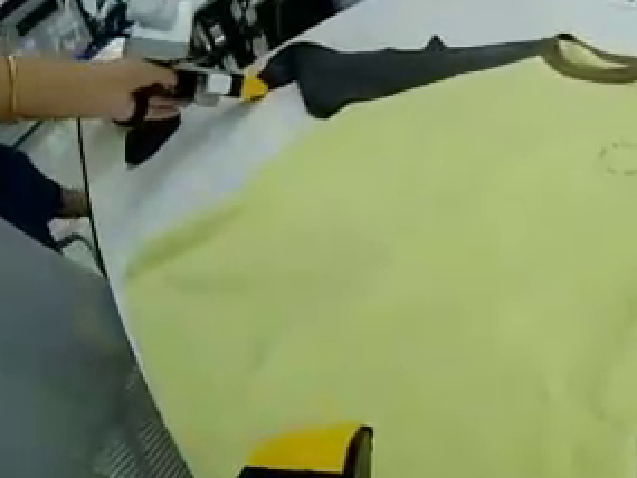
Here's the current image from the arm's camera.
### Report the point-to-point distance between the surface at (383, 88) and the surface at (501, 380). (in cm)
roughly 32.0 centimeters

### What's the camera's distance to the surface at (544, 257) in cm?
Looks like 21.5 centimeters.

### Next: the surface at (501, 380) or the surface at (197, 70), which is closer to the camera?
That's the surface at (501, 380).

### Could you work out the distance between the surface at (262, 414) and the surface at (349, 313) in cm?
Roughly 7.1 centimeters.

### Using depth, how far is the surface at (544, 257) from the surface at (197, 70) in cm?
My estimate is 40.6 centimeters.

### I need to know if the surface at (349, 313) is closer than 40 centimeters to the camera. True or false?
true

